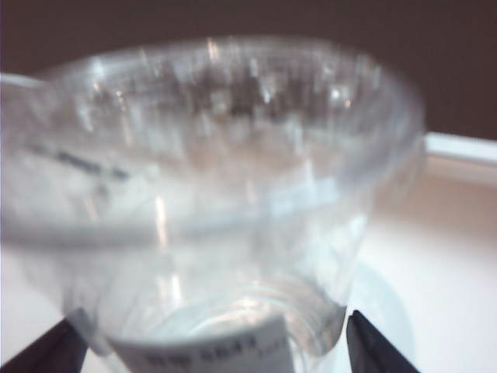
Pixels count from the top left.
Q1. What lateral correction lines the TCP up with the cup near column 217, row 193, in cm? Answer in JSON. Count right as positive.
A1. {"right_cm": -2.1}

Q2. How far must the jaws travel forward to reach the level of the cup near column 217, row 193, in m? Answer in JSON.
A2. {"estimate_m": 0.161}

